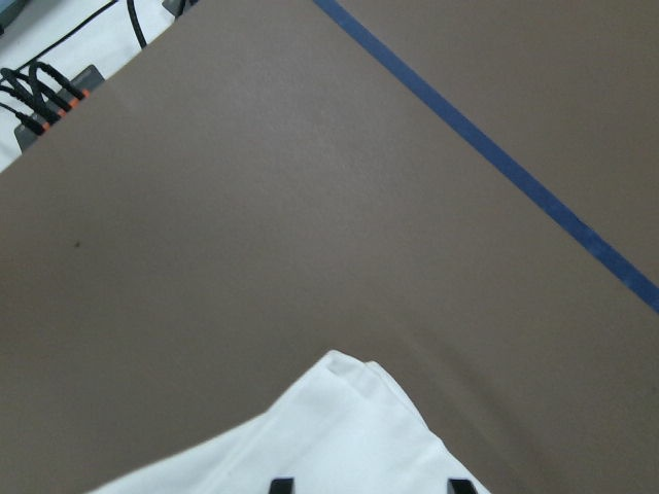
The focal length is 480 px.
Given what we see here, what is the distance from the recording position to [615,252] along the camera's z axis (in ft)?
0.797

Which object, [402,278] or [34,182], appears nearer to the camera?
[402,278]

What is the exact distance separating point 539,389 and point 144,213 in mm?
238

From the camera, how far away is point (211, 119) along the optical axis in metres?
0.295

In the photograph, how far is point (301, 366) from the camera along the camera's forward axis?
25.1 cm

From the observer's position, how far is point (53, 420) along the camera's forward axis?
10.40 inches

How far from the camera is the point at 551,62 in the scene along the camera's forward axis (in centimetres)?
27.2

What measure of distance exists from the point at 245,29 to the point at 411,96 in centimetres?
11.8

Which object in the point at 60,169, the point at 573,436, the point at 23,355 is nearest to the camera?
the point at 573,436

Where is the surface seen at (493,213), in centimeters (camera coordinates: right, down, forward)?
(8.8, -1.7, 25.6)

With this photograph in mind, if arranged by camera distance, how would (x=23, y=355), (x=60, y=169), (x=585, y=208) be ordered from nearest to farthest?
(x=585, y=208)
(x=23, y=355)
(x=60, y=169)

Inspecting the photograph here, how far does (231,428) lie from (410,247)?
135mm

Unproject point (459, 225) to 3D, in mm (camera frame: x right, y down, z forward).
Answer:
(70, -11, 257)

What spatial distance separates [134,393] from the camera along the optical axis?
10.28 inches

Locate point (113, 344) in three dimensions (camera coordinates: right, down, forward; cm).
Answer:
(-12.3, 5.6, 27.0)

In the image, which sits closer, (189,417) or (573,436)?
(573,436)

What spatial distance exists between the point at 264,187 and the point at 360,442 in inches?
5.84

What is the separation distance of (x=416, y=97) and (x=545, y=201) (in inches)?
3.68

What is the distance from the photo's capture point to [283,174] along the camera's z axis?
0.279 metres

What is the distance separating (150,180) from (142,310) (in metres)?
0.079

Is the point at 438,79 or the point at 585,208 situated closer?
the point at 585,208

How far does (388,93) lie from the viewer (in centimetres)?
28.2

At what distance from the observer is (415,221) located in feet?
0.857
